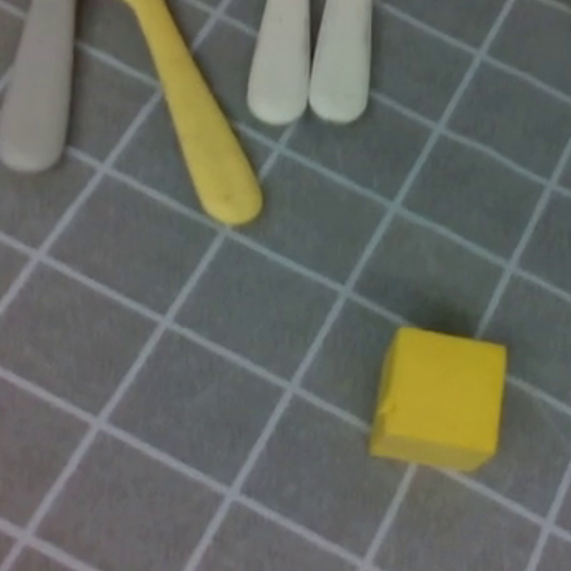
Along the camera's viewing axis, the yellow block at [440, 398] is 12 in out.
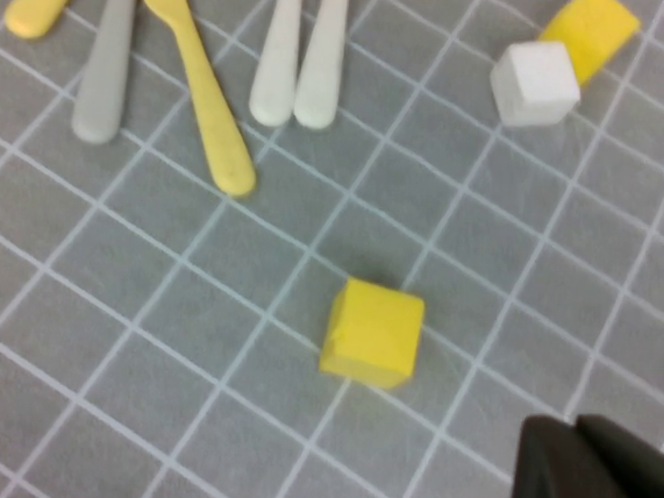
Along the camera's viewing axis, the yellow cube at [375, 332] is 12 in out.
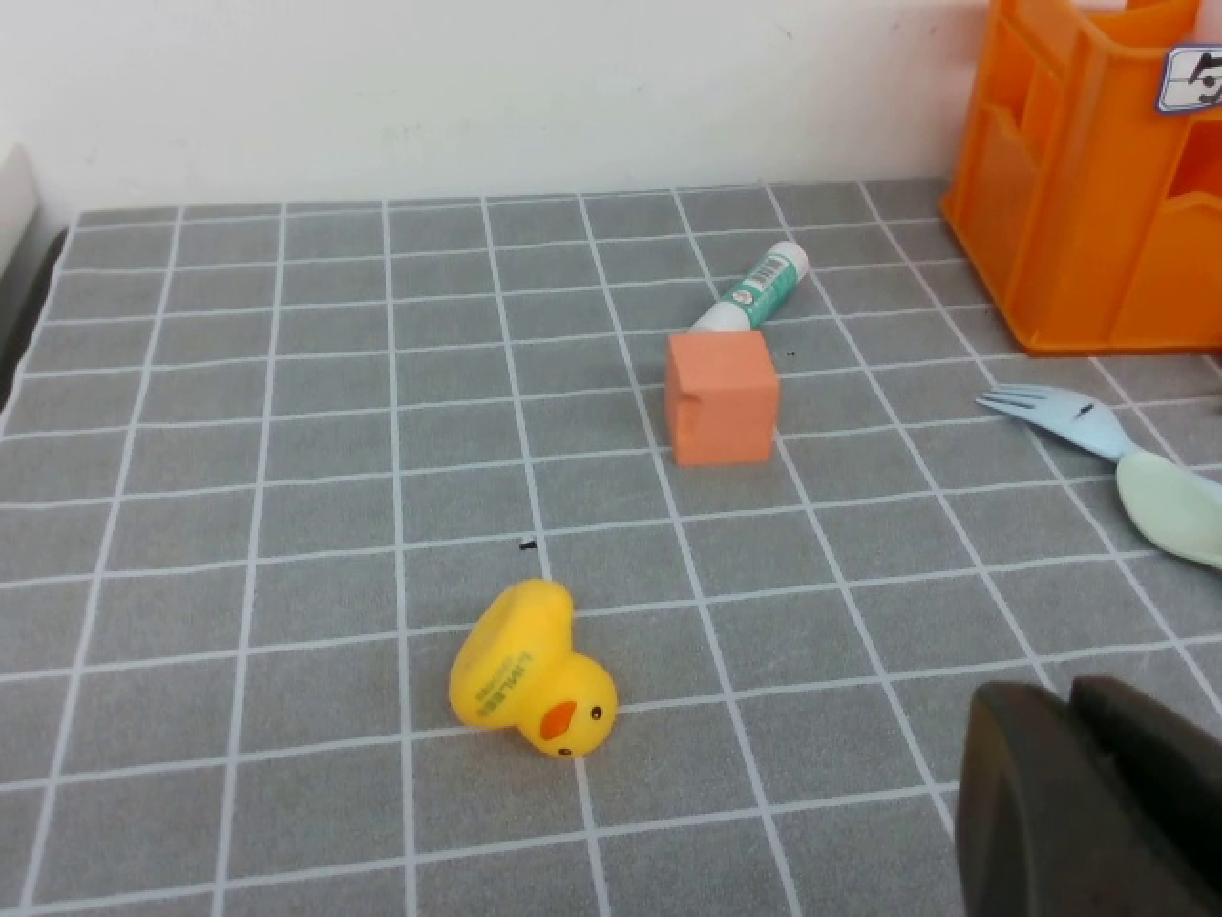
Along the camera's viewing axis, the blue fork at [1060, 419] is 18 in out.
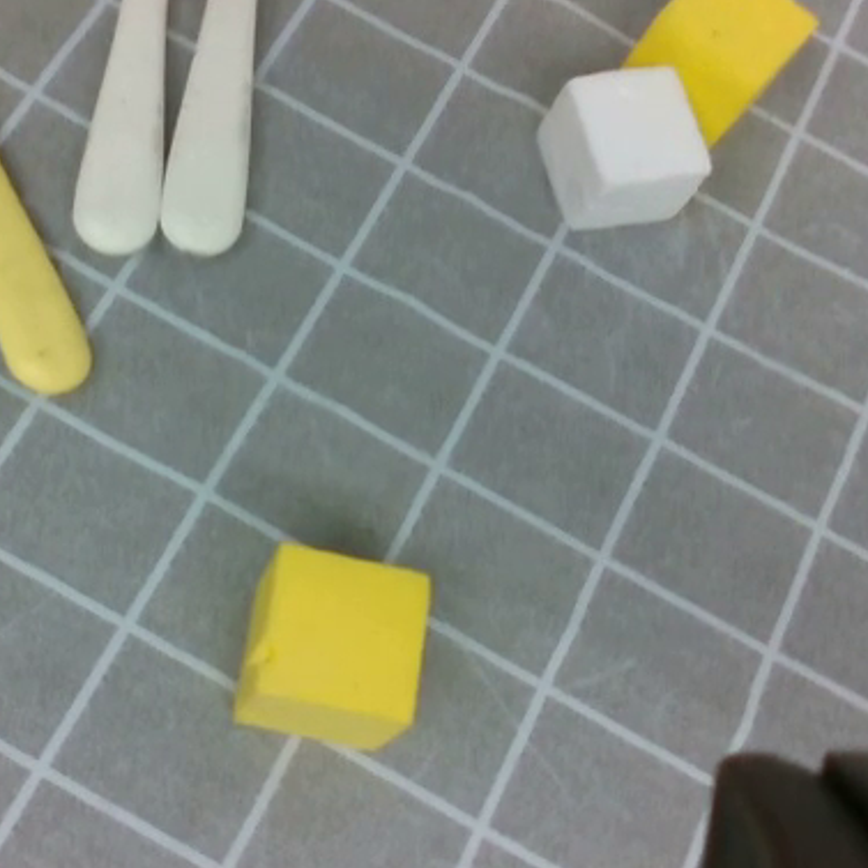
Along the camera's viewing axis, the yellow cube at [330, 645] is 12 in out.
